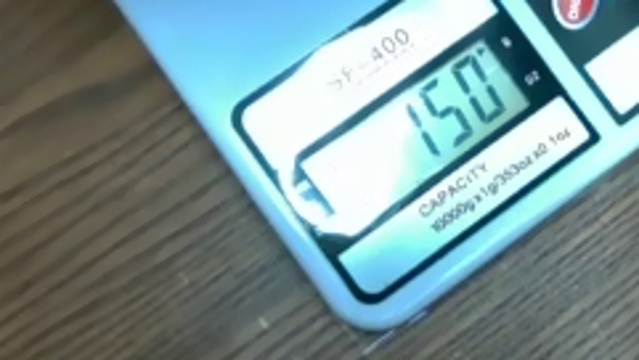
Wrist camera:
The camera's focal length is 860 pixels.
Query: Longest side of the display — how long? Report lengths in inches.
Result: 2.1
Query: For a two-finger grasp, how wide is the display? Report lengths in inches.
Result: 0.8
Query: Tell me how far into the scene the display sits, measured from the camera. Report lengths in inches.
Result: 8.0
